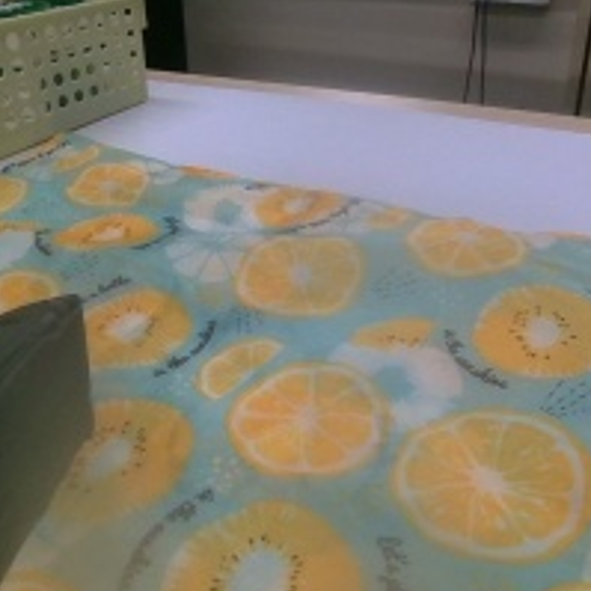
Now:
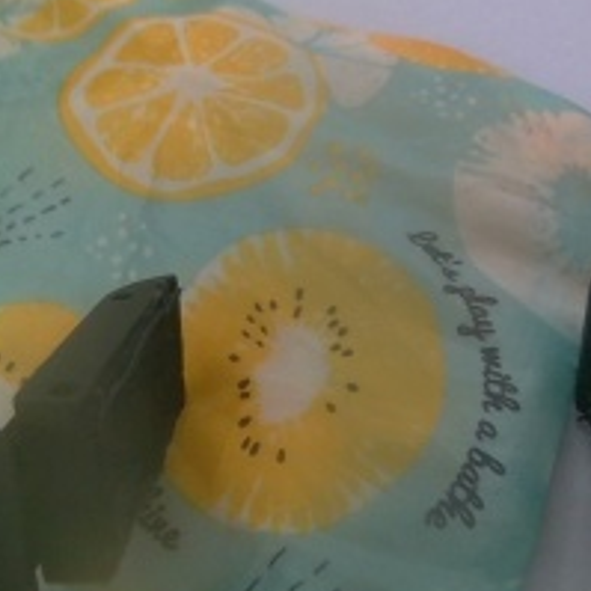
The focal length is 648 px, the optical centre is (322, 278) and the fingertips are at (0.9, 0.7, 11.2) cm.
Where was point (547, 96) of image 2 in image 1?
out of view
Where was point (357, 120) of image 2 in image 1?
[547, 252]
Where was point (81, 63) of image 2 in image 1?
[406, 233]
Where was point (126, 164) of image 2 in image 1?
[441, 266]
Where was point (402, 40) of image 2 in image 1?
[553, 233]
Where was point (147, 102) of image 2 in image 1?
[445, 243]
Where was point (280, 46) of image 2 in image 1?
[501, 227]
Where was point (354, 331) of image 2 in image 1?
[568, 318]
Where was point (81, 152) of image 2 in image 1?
[418, 262]
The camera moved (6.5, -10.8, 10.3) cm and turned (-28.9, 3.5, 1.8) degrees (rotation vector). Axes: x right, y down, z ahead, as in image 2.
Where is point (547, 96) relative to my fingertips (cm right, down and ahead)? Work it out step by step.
Match in image 1: out of view, so can't triangulate
Estimated depth ≈ 12.7 cm
Right of the camera = (x − centre x) × depth ÷ focal length = (547 − 322) × 12.7 ÷ 648 = 4.4 cm
Down from the camera = (y − centre y) × depth ÷ focal length = (96 − 278) × 12.7 ÷ 648 = -3.6 cm
Offset = (right, down, depth) − fingertips = (4.4, -3.6, 12.7) − (0.9, 0.7, 11.2) = (3.5, -4.3, 1.5) cm
Between the fingers? no
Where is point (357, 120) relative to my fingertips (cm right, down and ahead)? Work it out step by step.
Match in image 1: (547, 252)
Lens distortion: small
Without the rotation = (547, 252) rotated by (28.9, -3.5, -1.8) degrees = (530, -118)
Shift in y = -118 − 120 = -238 px
Pixels from centre = -118 − 278 = -396 px
Depth = (focal length × move down − pixels from centre × move ahead) ÷ shift = (648 × (-10.8) − (-396) × 10.3) ÷ (-238) = (-6998.4 − (-4078.8)) ÷ (-238) = -2919.6 ÷ (-238) = 12.3 cm
Right of the camera = (x − centre x) × depth ÷ focal length = (357 − 322) × 12.3 ÷ 648 = 0.7 cm
Down from the camera = (y − centre y) × depth ÷ focal length = (120 − 278) × 12.3 ÷ 648 = -3.0 cm
Offset = (right, down, depth) − fingertips = (0.7, -3.0, 12.3) − (0.9, 0.7, 11.2) = (-0.2, -3.7, 1.1) cm
Between the fingers? no
